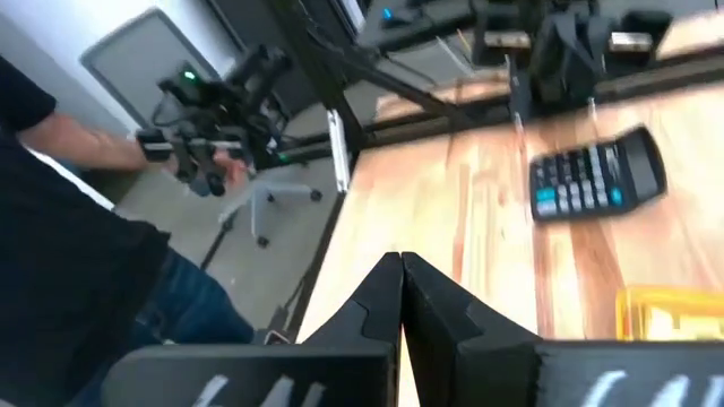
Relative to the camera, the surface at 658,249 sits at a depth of 0.385 metres.
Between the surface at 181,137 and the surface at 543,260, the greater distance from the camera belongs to the surface at 181,137.
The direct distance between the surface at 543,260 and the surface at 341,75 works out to 0.433 metres.
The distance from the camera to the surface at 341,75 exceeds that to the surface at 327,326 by 0.565 metres.
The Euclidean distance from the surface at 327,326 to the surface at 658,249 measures 0.452 metres.
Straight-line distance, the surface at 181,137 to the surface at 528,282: 0.586 metres.
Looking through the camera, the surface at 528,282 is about 0.424 metres away.
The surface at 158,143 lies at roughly 0.630 metres from the camera.
